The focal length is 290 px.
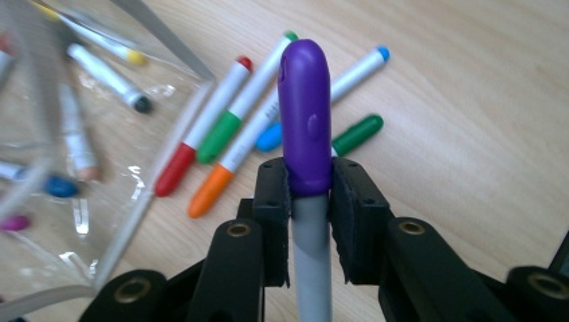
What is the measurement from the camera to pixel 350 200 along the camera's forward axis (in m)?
0.08

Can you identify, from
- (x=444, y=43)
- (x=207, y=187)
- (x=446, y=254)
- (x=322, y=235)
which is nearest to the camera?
(x=446, y=254)

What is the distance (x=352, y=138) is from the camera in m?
0.23

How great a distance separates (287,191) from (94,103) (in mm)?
249

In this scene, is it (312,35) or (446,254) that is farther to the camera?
(312,35)

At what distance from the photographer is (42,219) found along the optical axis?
0.24 metres

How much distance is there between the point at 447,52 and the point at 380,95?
7.1cm

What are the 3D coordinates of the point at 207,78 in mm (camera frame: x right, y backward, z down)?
(-66, -251, -71)

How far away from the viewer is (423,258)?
0.202ft

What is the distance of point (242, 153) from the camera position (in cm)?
23.3

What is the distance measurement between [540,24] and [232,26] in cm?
26.8

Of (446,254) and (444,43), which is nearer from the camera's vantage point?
(446,254)

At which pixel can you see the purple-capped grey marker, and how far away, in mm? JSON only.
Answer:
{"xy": [305, 128], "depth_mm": 96}

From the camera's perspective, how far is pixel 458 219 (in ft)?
0.74

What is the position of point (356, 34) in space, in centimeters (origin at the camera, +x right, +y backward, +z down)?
(6.4, -25.8, -11.3)

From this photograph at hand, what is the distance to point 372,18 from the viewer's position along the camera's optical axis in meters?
0.26

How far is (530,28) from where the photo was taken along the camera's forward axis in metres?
0.25

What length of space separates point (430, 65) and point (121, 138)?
10.82 inches
